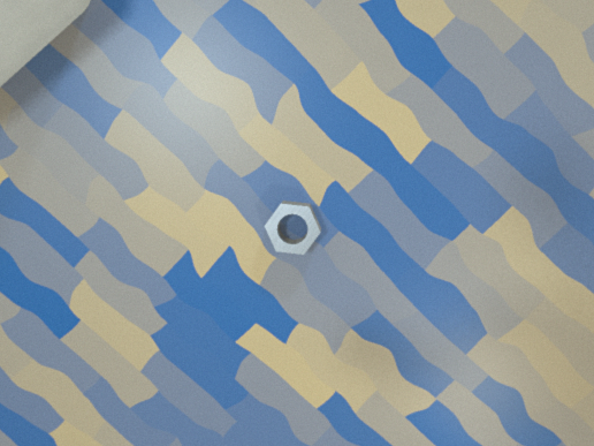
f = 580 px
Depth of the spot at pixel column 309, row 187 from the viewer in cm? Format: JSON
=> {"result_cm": 31.5}
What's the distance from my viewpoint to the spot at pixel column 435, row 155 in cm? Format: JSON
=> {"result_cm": 30.8}
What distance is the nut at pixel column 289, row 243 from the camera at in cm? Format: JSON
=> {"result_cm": 30.8}
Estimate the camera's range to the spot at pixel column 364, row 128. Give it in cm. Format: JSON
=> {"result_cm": 30.8}
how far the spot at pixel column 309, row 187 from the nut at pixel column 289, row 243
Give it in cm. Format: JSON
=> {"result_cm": 3.3}
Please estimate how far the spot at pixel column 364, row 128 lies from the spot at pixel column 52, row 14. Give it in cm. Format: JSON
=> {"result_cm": 16.4}
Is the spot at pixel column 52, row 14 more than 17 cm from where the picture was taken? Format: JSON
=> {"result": true}
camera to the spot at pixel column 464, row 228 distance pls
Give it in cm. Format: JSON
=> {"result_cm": 31.4}
